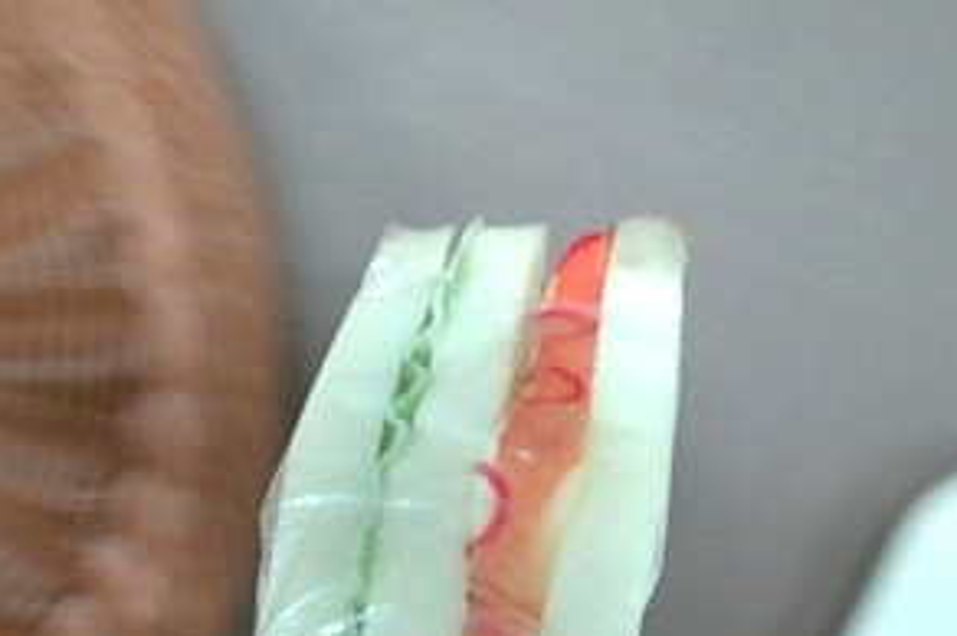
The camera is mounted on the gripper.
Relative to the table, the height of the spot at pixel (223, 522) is 0.053 m.
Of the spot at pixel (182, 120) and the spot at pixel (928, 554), the spot at pixel (928, 554) is lower.
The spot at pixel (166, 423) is 0.031 m above the table.
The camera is 0.321 m above the table.
